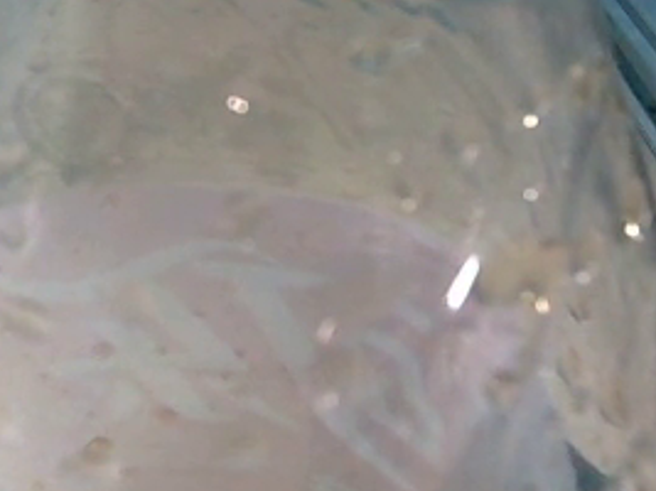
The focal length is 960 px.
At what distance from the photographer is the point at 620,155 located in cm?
44.3

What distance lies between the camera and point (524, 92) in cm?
47.0

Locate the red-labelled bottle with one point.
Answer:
(207, 143)

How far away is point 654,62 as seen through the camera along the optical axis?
0.529 meters

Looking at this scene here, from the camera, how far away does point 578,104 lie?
478 mm

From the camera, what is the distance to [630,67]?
0.533m

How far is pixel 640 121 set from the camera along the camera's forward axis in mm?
481
